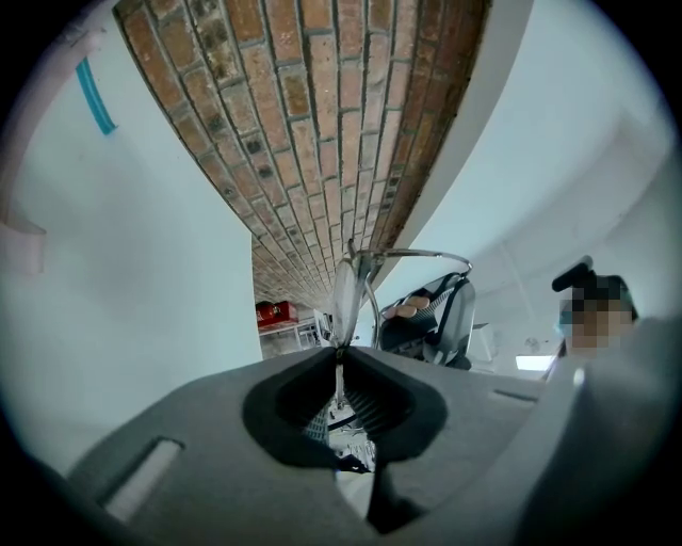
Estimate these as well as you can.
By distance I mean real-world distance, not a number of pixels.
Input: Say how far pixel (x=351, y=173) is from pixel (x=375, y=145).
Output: 11.5 centimetres.
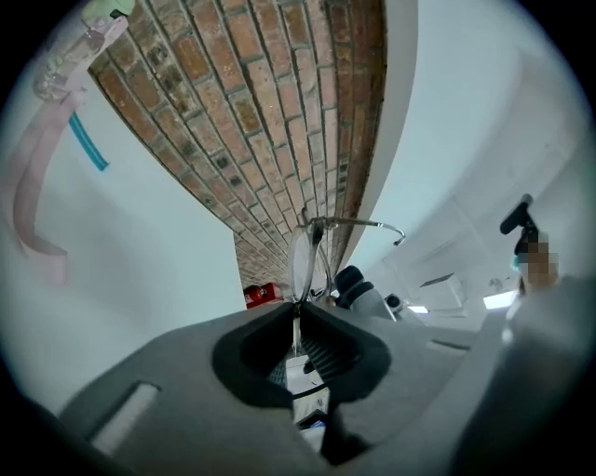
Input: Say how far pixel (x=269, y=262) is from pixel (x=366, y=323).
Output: 110.4 centimetres.
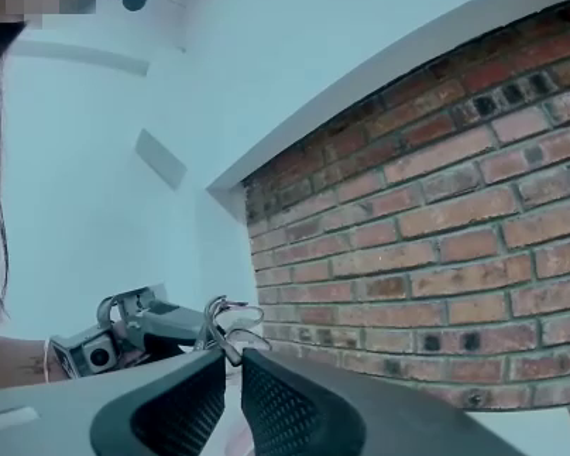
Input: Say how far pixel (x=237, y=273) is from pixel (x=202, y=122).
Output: 58.6 centimetres.
